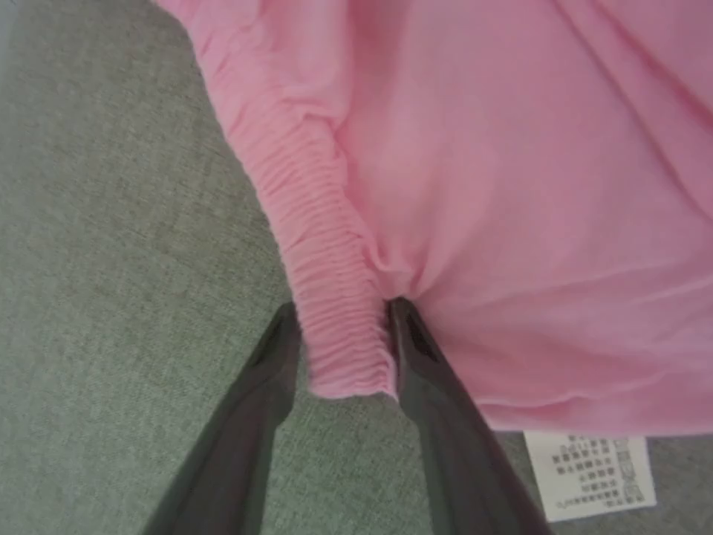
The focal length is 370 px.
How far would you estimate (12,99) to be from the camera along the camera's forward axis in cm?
12.7

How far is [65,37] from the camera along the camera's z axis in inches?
4.68

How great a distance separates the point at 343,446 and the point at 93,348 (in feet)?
0.30

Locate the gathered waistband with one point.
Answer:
[326, 246]

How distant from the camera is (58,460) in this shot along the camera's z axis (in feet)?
0.43

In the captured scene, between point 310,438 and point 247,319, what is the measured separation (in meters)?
0.04

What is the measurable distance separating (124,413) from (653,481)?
5.97 inches

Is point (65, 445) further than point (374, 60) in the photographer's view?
Yes

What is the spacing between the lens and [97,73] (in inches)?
4.56

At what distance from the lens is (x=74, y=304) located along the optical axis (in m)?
0.12

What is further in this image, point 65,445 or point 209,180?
point 65,445

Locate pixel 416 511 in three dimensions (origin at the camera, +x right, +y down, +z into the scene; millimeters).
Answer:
(16, 65, 97)

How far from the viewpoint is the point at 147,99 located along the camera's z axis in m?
0.11

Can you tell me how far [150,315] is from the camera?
11.4 centimetres

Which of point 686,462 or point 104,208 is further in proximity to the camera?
point 104,208

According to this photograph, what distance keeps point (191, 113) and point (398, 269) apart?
7.7cm

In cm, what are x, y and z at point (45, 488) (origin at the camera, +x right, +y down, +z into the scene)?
(-11.7, 8.4, 13.4)

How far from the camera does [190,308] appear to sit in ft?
0.36
